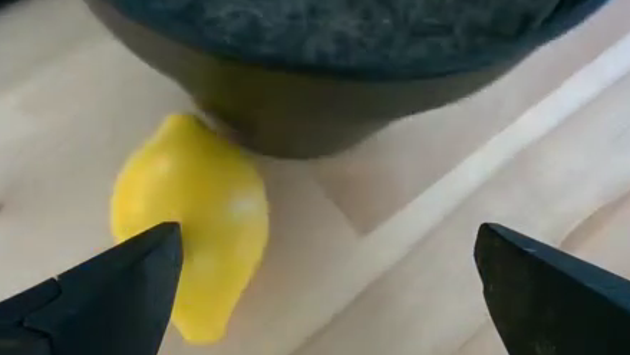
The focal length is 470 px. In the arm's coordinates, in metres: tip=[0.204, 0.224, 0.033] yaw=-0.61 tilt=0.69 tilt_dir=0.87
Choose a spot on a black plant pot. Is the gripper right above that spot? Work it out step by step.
Black plant pot: pixel (296, 108)
Spot straight below the gripper: (308, 272)
Offset right in the picture ≈ -0.012 m
Offset up in the picture ≈ 0.019 m
Picture right, in the arm's axes = (cos(yaw), sin(yaw)) = (cos(-0.61), sin(-0.61)) = (0.820, -0.573)
Picture up, in the arm's axes = (-sin(yaw), cos(yaw)) = (0.573, 0.820)
Move = offset right * picture right + offset up * picture up = -0.012 * (0.820, -0.573) + 0.019 * (0.573, 0.820) = (0.001, 0.022) m
Goal = tip + move = (0.204, 0.224) + (0.001, 0.022) = (0.205, 0.246) m
Length of the move = sqrt(0.001^2 + 0.022^2) = 0.022 m
Lined up (within 0.02 m)? 0.022 >= 0.02, so no
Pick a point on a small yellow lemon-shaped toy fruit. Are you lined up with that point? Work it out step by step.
Small yellow lemon-shaped toy fruit: pixel (188, 181)
Spot straight below the gripper: (308, 272)
Offset right in the picture ≈ -0.038 m
Offset up in the picture ≈ 0.021 m
Picture right, in the arm's axes = (cos(yaw), sin(yaw)) = (cos(-0.61), sin(-0.61)) = (0.820, -0.573)
Picture up, in the arm's axes = (-sin(yaw), cos(yaw)) = (0.573, 0.820)
Move = offset right * picture right + offset up * picture up = -0.038 * (0.820, -0.573) + 0.021 * (0.573, 0.820) = (-0.019, 0.039) m
Goal = tip + move = (0.204, 0.224) + (-0.019, 0.039) = (0.185, 0.263) m
Length of the move = sqrt((-0.019)^2 + 0.039^2) = 0.043 m
Lined up (within 0.02 m)? 0.043 >= 0.02, so no
